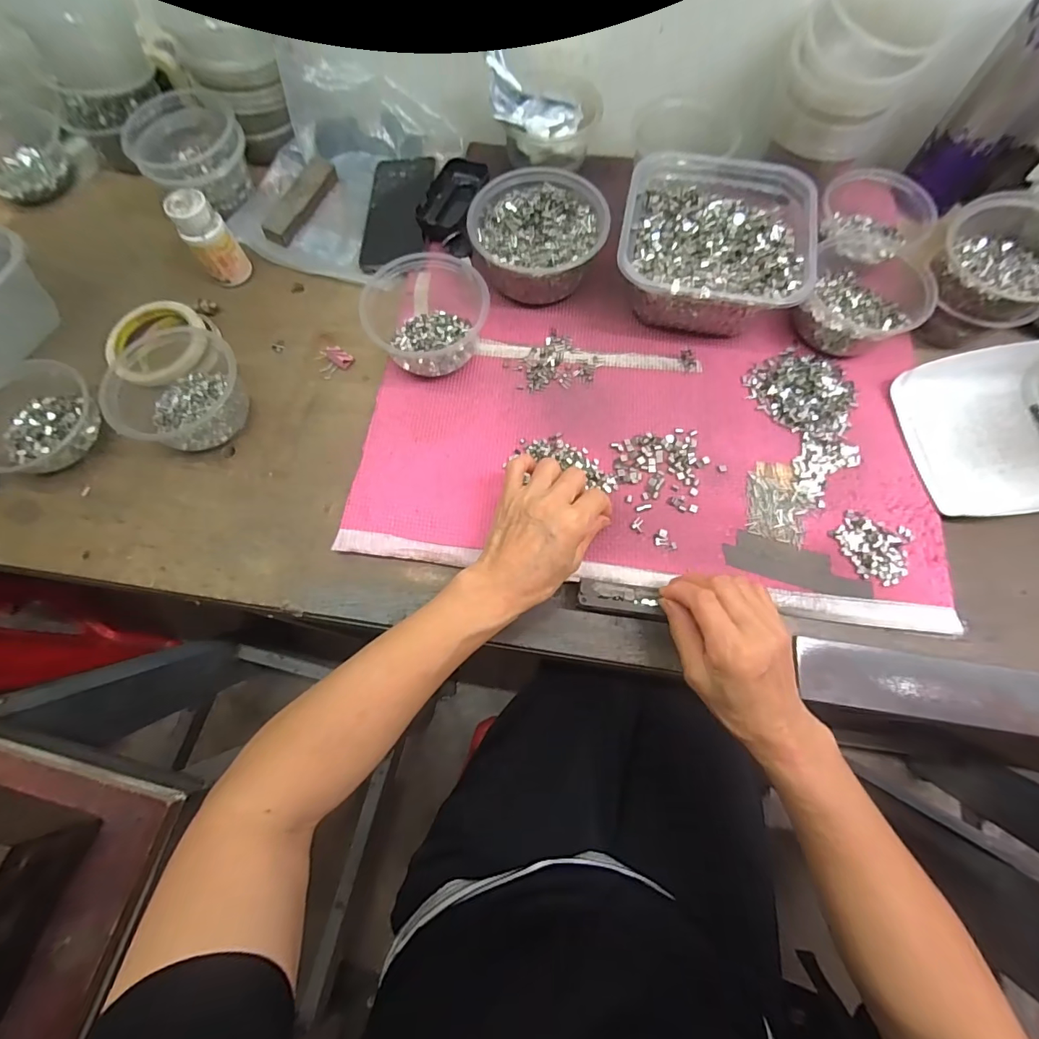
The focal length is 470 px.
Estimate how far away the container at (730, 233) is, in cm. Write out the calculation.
Opposite edges: (617, 248), (817, 248)
True size ~ 20.0 cm
Size in pixels = 817 - 617 = 200 px
Distance from the camera = focal length * true size / size in pixels = 470 * 20.0 / 200 = 47.0 cm
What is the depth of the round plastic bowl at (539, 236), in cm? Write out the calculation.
Opposite edges: (467, 231), (610, 231)
True size ~ 14.8 cm
Size in pixels = 610 - 467 = 143 px
Distance from the camera = focal length * true size / size in pixels = 470 * 14.8 / 143 = 48.6 cm
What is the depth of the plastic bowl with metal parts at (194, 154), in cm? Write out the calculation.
Opposite edges: (147, 101), (243, 203)
True size ~ 16.0 cm
Size in pixels = sqrt((243 - 147)**2 + (203 - 101)**2) = 140 px
Distance from the camera = focal length * true size / size in pixels = 470 * 16.0 / 140 = 53.7 cm
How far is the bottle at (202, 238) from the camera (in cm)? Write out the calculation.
Opposite edges: (173, 191), (242, 284)
True size ~ 12.2 cm
Size in pixels = sqrt((242 - 173)**2 + (284 - 191)**2) = 116 px
Distance from the camera = focal length * true size / size in pixels = 470 * 12.2 / 116 = 49.4 cm
